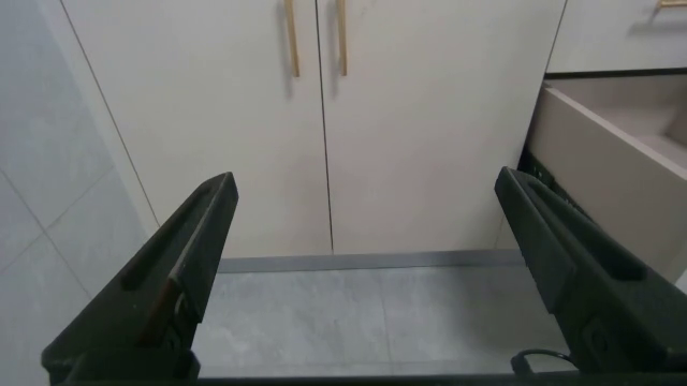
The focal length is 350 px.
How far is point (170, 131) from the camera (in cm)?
69.7
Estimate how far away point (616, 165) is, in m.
0.535
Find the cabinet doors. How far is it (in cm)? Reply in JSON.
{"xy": [317, 107], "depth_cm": 68.3}
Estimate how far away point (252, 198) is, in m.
0.809
